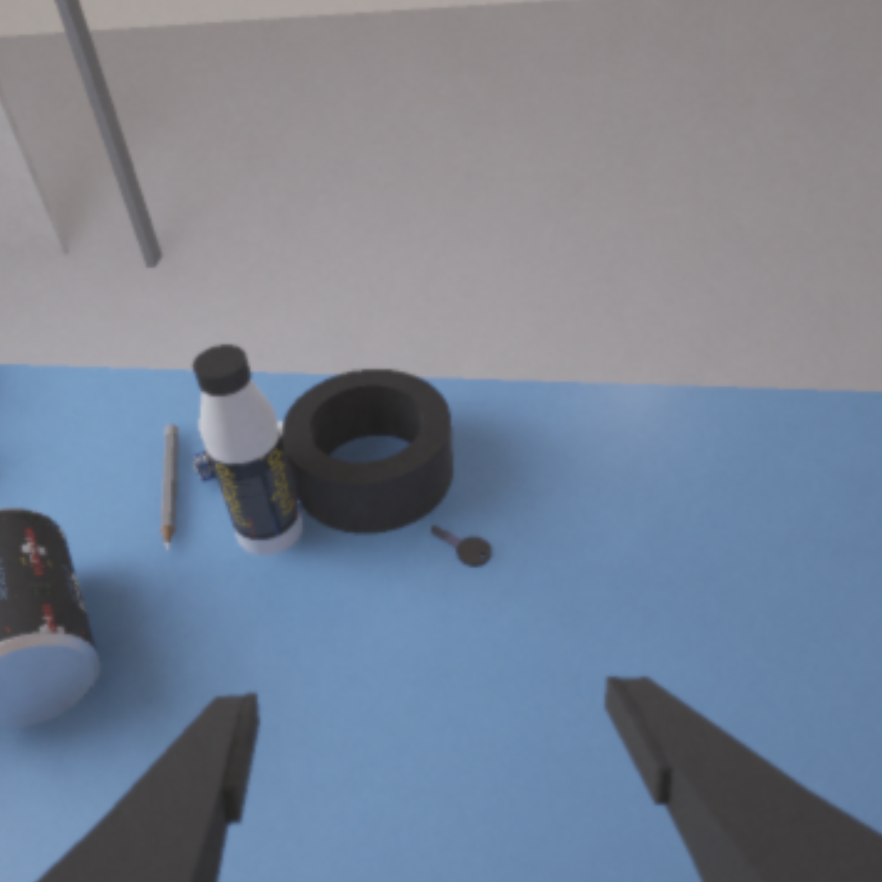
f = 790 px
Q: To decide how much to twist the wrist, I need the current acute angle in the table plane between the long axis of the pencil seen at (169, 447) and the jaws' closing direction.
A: Approx. 83°.
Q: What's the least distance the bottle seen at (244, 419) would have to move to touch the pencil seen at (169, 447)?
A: Approx. 0.042 meters.
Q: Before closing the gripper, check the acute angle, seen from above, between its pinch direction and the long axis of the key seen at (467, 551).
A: Approx. 35°.
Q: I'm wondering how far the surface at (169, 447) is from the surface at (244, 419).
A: Approx. 0.165 meters.
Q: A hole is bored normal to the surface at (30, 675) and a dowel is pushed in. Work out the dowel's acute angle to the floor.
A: Approx. 0°.
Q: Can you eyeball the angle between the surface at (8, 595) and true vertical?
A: Approx. 77°.
